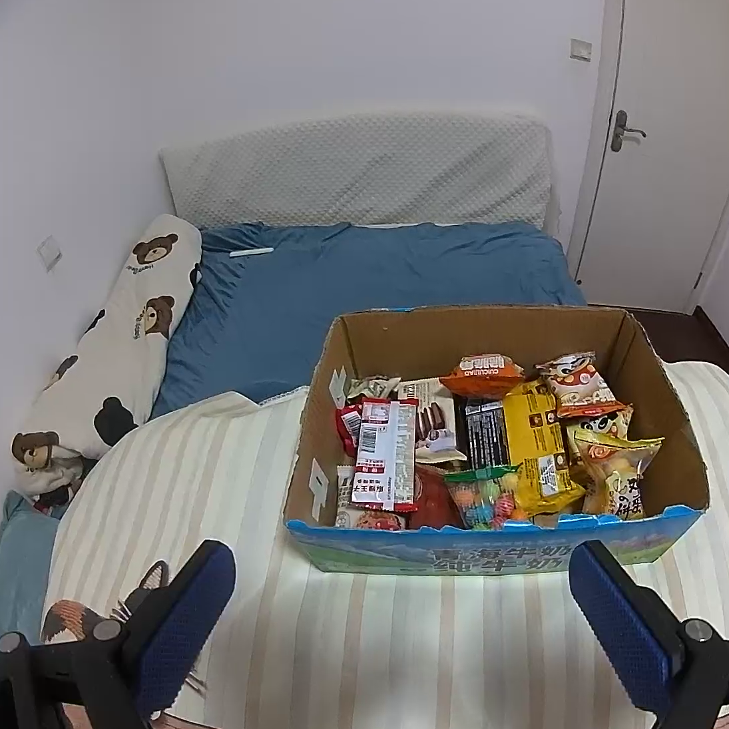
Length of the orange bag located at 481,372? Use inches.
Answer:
around 3.3 inches
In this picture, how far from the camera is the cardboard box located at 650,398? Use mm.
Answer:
around 333 millimeters
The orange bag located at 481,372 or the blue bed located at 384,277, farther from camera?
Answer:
the blue bed
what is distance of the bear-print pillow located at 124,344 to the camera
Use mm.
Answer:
around 877 millimeters
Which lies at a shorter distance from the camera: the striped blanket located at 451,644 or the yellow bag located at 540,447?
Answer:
the striped blanket
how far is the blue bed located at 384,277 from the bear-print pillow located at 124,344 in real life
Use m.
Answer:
around 0.774 meters
